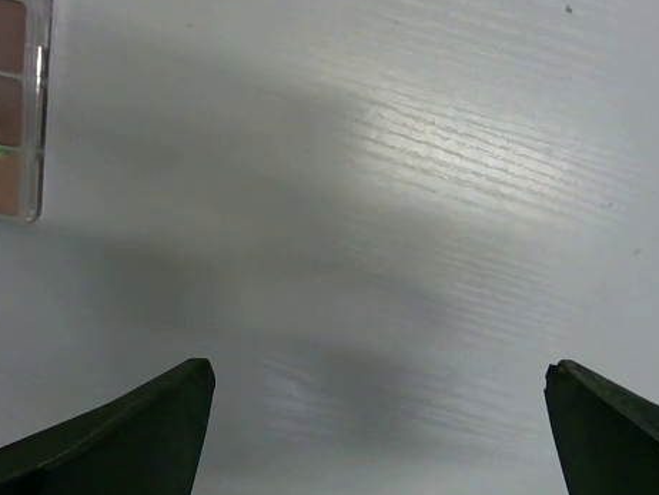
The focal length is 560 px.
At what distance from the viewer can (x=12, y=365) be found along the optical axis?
194mm

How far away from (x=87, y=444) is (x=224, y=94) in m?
0.12

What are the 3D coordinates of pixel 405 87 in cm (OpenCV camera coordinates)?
(2.5, -5.1, 18.1)

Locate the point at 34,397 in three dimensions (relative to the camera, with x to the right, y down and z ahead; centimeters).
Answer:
(-9.9, 5.1, 19.6)

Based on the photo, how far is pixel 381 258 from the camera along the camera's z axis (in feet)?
0.62

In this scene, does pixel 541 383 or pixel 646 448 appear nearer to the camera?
pixel 646 448

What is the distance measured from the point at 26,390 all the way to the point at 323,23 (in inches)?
6.10

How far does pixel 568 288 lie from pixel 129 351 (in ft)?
0.51

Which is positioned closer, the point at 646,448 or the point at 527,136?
the point at 646,448

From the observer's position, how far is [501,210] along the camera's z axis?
0.19 meters

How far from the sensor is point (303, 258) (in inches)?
7.47

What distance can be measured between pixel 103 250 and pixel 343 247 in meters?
0.08

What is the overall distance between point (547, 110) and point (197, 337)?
13.9 cm

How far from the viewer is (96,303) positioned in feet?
0.63

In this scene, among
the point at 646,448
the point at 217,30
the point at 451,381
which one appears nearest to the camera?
the point at 646,448

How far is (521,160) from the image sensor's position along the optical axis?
185 mm

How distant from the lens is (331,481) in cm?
20.4

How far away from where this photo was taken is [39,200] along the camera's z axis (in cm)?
18.5

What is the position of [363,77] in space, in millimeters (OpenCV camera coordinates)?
(11, -53, 180)

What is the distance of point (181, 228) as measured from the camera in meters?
0.19

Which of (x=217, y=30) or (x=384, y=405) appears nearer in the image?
(x=217, y=30)

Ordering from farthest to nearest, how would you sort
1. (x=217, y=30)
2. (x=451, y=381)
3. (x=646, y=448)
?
1. (x=451, y=381)
2. (x=217, y=30)
3. (x=646, y=448)

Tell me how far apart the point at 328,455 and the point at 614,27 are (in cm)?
17.6
